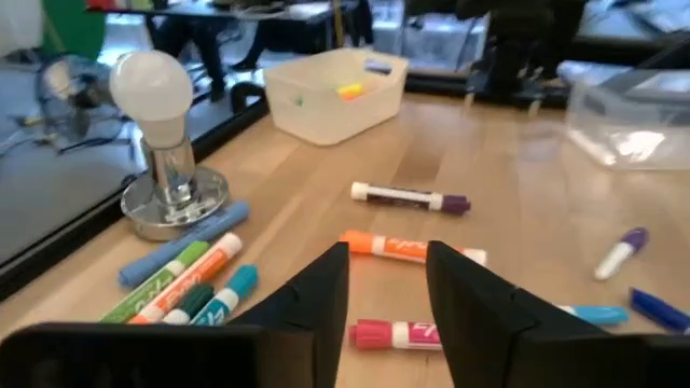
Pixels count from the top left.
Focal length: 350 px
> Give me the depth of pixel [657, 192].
38.5 cm.
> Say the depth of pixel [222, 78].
296.2 cm.
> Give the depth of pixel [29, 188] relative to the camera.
189.0 cm.
